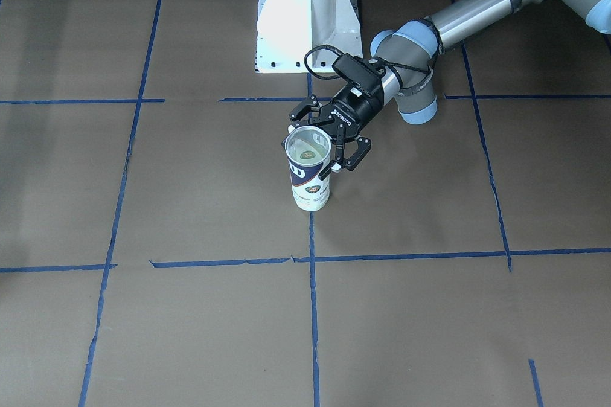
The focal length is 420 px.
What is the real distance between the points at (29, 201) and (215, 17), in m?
0.618
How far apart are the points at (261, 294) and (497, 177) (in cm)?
57.0
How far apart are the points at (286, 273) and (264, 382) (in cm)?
19.8
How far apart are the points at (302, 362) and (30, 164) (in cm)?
71.3
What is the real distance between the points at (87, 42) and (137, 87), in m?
0.203
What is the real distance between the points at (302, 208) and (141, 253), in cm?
32.8
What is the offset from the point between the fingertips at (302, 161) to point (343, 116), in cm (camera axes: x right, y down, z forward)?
7.1, -7.8, 0.5
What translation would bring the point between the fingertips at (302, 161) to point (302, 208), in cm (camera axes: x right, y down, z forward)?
-1.5, 7.9, 16.1
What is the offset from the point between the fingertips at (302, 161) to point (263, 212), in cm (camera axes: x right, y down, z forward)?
-9.6, 8.9, 16.0
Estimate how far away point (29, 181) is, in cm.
87.7
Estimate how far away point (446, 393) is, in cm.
74.7
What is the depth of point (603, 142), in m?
0.981
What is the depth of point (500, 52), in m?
1.079
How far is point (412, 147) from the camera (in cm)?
95.6
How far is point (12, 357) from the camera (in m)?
0.735
